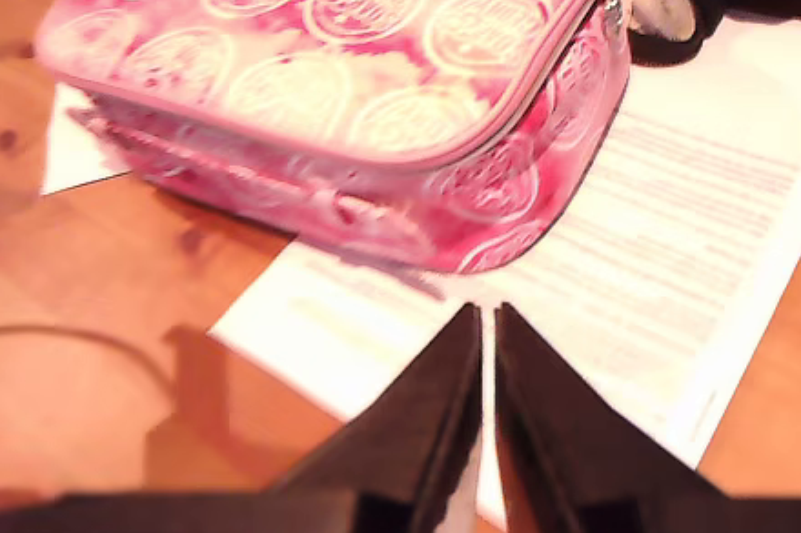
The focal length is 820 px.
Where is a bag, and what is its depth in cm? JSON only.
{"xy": [363, 55], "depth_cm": 33.6}
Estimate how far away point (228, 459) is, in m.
0.331
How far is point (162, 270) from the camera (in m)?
0.401
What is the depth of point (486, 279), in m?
0.368
